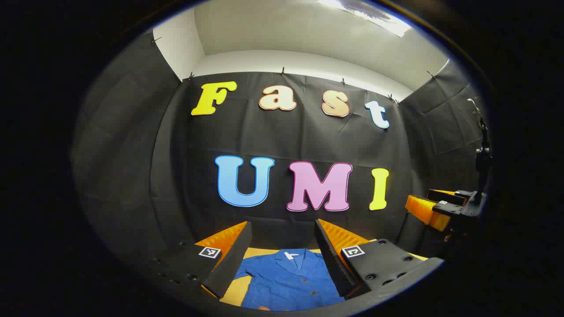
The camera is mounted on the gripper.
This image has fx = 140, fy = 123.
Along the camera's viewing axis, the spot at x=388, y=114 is 75.0cm out.
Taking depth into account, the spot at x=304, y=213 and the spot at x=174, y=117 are 108.4cm apart.
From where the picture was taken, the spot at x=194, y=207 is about 70.9cm away.
